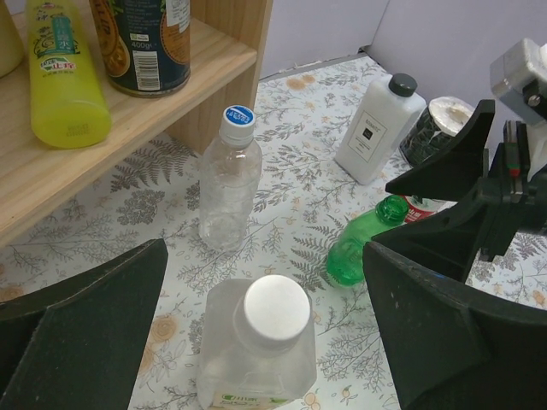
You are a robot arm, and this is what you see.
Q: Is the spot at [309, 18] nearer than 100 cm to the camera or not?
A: Yep.
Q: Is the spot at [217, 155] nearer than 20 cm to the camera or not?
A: Nope.
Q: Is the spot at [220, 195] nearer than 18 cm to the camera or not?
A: Nope.
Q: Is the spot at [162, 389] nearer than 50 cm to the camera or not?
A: Yep.
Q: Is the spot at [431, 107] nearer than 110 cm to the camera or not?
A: Yep.
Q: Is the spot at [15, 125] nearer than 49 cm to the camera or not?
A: Yep.
